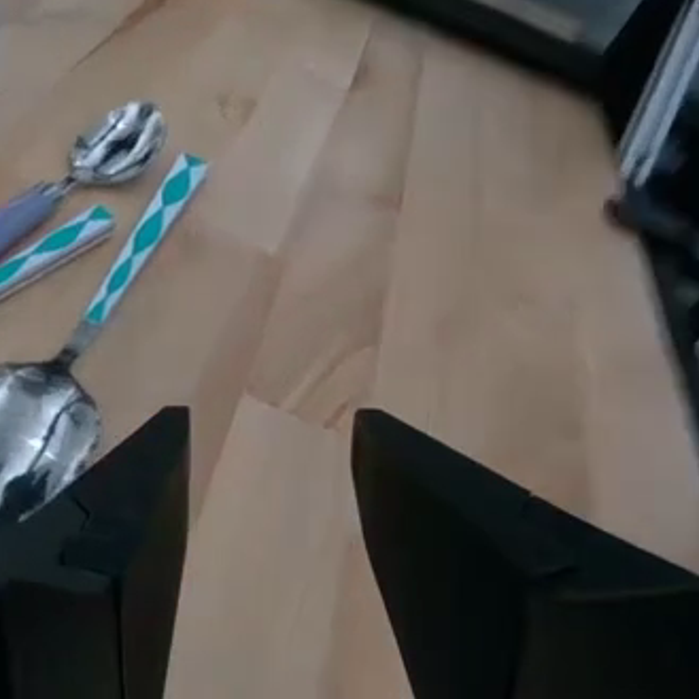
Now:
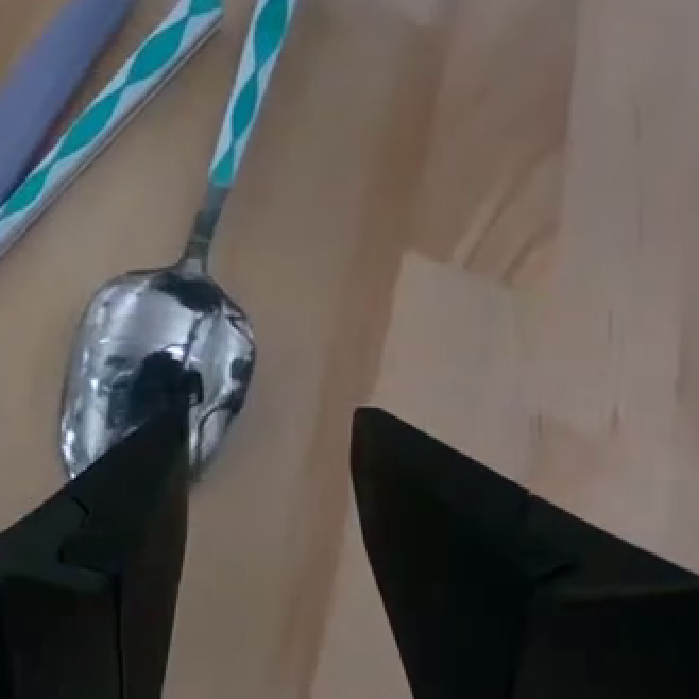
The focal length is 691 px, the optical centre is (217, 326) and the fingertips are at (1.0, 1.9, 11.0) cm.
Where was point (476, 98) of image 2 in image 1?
[309, 302]
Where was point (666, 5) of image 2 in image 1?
[461, 265]
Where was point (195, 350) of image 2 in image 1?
[54, 438]
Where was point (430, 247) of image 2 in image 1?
[263, 394]
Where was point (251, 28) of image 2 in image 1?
[134, 232]
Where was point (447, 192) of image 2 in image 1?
[281, 359]
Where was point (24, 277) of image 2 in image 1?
out of view
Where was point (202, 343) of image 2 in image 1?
[62, 432]
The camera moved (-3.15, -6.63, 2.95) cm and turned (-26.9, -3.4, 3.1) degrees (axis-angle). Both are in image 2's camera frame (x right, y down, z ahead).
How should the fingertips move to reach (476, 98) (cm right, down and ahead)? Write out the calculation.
Match in image 1: (309, 302)
Lens distortion: small
Without the rotation = (309, 302) rotated by (26.9, 3.4, -3.1) degrees = (357, -65)
Parallax in y = -65 − 98 = -163 px
Pixels from centre = -65 − 326 = -391 px
Depth = (focal length × move down − pixels from centre × move ahead) ÷ parallax = (691 × (-6.63) − (-391) × 2.95) ÷ (-163) = (-4581.33 − (-1153.45)) ÷ (-163) = -3427.88 ÷ (-163) = 21.0 cm
Right of the camera = (x − centre x) × depth ÷ focal length = (476 − 217) × 21.0 ÷ 691 = 7.9 cm
Down from the camera = (y − centre y) × depth ÷ focal length = (98 − 326) × 21.0 ÷ 691 = -6.9 cm
From the fingertips = (right, down, depth) − fingertips = (7.9, -6.9, 21.0) − (1.0, 1.9, 11.0) = (6.9, -8.8, 10.0) cm
Would closing now pinch that exact spot? no
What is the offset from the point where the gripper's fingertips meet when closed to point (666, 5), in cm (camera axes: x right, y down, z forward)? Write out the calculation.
Match in image 1: (461, 265)
Lens distortion: small
Without the rotation = (461, 265) rotated by (26.9, 3.4, -3.1) degrees = (544, -131)
Parallax in y = -131 − 5 = -136 px
Pixels from centre = -131 − 326 = -457 px
Depth = (focal length × move down − pixels from centre × move ahead) ÷ parallax = (691 × (-6.63) − (-457) × 2.95) ÷ (-136) = (-4581.33 − (-1348.15)) ÷ (-136) = -3233.18 ÷ (-136) = 23.8 cm
Right of the camera ≈ 15.7 cm
Down from the camera ≈ -11.2 cm
From the fingertips = (right, down, depth) − fingertips = (15.7, -11.2, 23.8) − (1.0, 1.9, 11.0) = (14.7, -13.1, 12.8) cm
Would closing now pinch that exact spot? no
